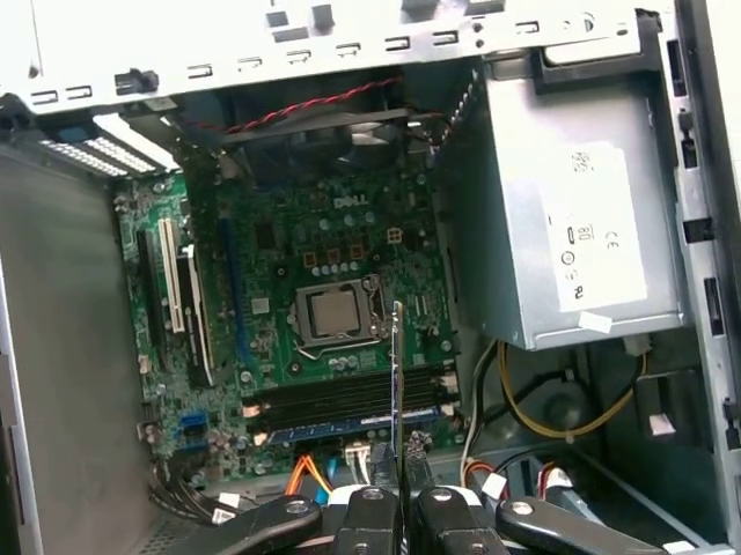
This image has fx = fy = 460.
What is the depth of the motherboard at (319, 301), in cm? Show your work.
True span ≈ 24.4 cm
Edges: (133, 322), (446, 288)
Span in the image = √((446 - 133)² + (322 - 288)²) = 315 px
Distance from the camera = focal length · true span / span in the image = 460 · 24.4 / 315 = 35.6 cm
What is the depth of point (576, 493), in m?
0.296
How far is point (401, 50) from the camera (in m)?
0.203
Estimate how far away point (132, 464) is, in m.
0.326
